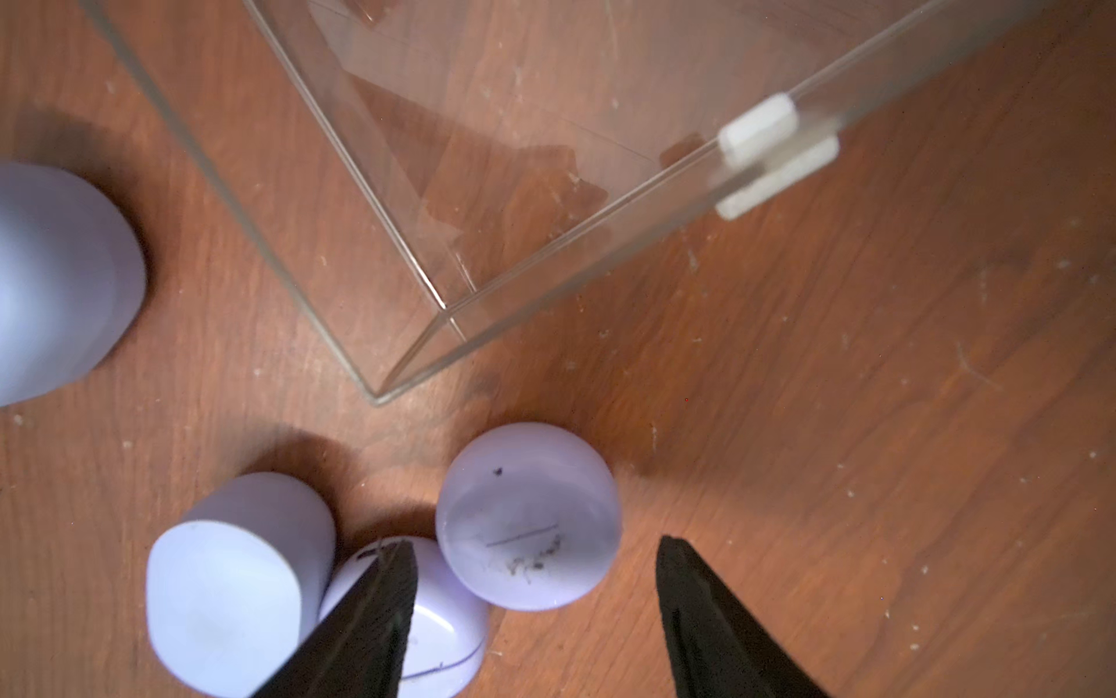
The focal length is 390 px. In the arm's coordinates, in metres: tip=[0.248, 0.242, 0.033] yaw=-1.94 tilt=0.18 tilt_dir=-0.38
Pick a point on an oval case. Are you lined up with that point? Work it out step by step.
Oval case: at (236, 579)
Spot straight below the gripper: (542, 565)
Offset right in the image ≈ -0.077 m
Offset up in the image ≈ -0.006 m
Image right, in the arm's axes = (cos(yaw), sin(yaw)) = (cos(-1.94), sin(-1.94)) = (-0.361, -0.933)
Image up, in the arm's axes = (-sin(yaw), cos(yaw)) = (0.933, -0.361)
Move = offset right * image right + offset up * image up = -0.077 * (-0.361, -0.933) + (-0.006) * (0.933, -0.361) = (0.022, 0.074) m
Target = tip + move = (0.248, 0.242) + (0.022, 0.074) = (0.270, 0.316) m
Length of the move = sqrt(0.022^2 + 0.074^2) = 0.077 m
Lined up (within 0.02 m)? 0.077 >= 0.02, so no
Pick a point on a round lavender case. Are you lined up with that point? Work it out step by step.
Round lavender case: at (529, 513)
Spot straight below the gripper: (542, 565)
Offset right in the image ≈ -0.003 m
Offset up in the image ≈ 0.013 m
Image right, in the arm's axes = (cos(yaw), sin(yaw)) = (cos(-1.94), sin(-1.94)) = (-0.361, -0.933)
Image up, in the arm's axes = (-sin(yaw), cos(yaw)) = (0.933, -0.361)
Move = offset right * image right + offset up * image up = -0.003 * (-0.361, -0.933) + 0.013 * (0.933, -0.361) = (0.013, -0.002) m
Target = tip + move = (0.248, 0.242) + (0.013, -0.002) = (0.261, 0.240) m
Length of the move = sqrt(0.013^2 + (-0.002)^2) = 0.013 m
Lined up (within 0.02 m)? 0.013 < 0.02, so yes
